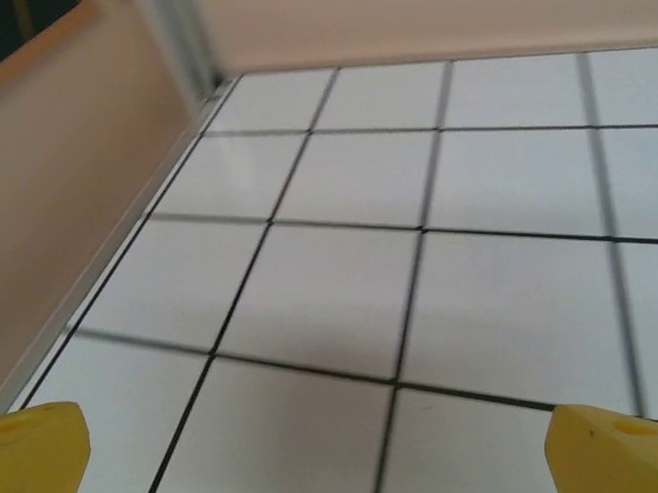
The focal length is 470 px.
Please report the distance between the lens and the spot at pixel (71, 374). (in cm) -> 26.0 cm.
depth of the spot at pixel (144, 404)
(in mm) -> The spot at pixel (144, 404) sits about 239 mm away.
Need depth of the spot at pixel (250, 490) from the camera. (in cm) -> About 20.2 cm from the camera.
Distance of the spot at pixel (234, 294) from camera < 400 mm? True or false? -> true
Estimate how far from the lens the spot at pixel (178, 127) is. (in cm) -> Close to 47.5 cm.
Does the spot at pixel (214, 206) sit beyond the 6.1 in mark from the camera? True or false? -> true
